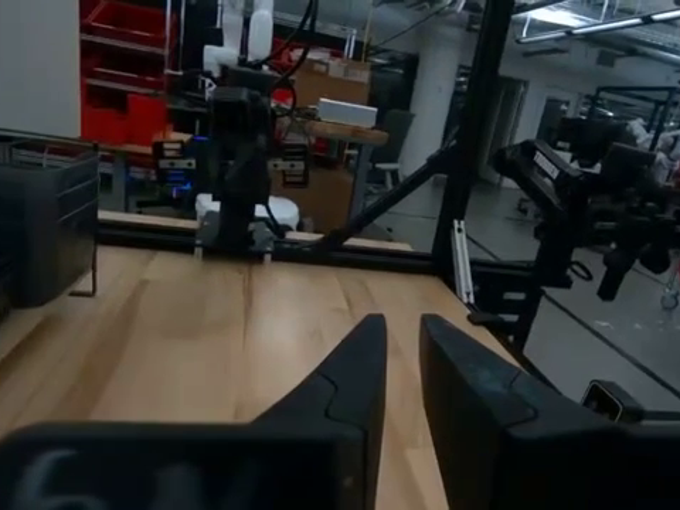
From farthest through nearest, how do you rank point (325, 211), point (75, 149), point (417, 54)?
point (417, 54) > point (325, 211) > point (75, 149)

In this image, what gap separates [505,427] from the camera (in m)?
0.059

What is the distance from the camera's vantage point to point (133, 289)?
577 millimetres

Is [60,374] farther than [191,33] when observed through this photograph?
No

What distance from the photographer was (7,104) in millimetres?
512

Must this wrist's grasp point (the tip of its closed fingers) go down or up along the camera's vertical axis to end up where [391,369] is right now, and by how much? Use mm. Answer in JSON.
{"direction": "down", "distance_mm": 106}

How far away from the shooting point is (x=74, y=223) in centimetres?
47.1

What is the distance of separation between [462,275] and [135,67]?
348.4 cm

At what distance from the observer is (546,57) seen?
15.612 feet

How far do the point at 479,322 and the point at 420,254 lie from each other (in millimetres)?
216

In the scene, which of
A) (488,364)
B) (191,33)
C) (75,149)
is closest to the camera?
(488,364)

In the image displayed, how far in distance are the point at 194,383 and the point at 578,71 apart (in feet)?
18.155

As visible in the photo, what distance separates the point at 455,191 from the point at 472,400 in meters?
0.735

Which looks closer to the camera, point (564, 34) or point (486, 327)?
point (486, 327)

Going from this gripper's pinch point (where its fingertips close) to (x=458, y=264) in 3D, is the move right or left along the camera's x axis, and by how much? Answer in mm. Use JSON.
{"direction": "right", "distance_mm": 180}

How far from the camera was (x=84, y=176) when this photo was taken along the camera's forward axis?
1.562ft

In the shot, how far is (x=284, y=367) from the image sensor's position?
1.545 ft

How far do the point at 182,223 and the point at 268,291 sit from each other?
272 millimetres

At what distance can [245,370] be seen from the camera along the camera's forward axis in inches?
17.86

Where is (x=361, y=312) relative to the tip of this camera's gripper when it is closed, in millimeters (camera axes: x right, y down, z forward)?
(14, 58, 516)

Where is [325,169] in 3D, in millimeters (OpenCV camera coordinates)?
(-81, -494, 2668)

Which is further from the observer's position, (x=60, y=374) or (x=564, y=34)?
(x=564, y=34)

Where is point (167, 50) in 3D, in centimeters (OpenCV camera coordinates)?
(-122.9, -146.8, 336.1)

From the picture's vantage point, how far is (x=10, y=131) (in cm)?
52.0

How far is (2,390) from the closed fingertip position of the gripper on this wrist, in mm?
396

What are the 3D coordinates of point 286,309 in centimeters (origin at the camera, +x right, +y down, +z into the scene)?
(-6.7, 7.1, 59.7)

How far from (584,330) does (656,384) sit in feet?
1.763
